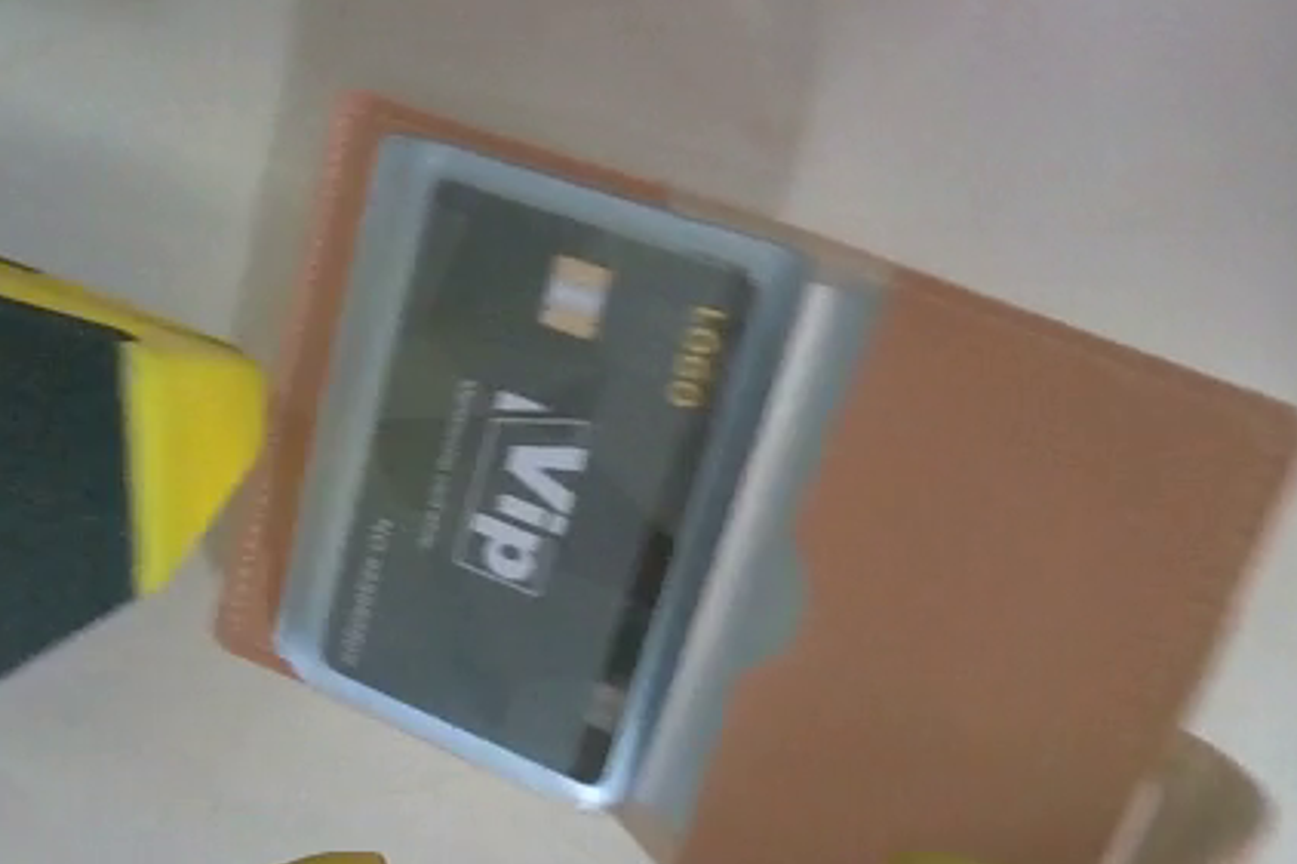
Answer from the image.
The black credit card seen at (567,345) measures 5.3 cm across.
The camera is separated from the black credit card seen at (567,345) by 18.4 cm.
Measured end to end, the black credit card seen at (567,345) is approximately 8.4 cm.
